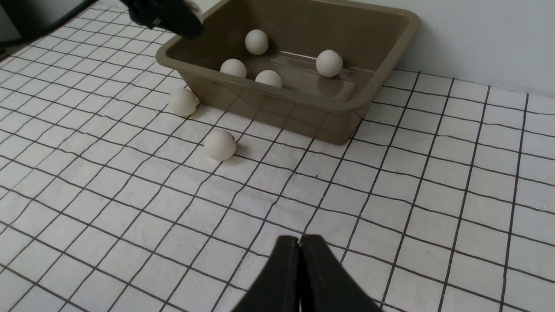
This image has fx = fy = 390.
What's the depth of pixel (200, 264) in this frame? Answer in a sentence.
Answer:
The camera sees pixel (200, 264) at a depth of 42.0 centimetres.
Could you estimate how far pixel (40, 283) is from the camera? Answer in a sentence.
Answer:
Relative to the camera, pixel (40, 283) sits at a depth of 42.7 centimetres.
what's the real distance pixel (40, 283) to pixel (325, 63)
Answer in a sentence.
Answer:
In the real scene, pixel (40, 283) and pixel (325, 63) are separated by 46.3 centimetres, point to point.
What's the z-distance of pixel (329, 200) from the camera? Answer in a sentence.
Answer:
Along the camera's viewing axis, pixel (329, 200) is 45.8 centimetres out.
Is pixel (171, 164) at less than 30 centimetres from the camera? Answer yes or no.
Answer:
no
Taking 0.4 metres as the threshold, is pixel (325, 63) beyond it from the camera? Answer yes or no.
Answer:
yes
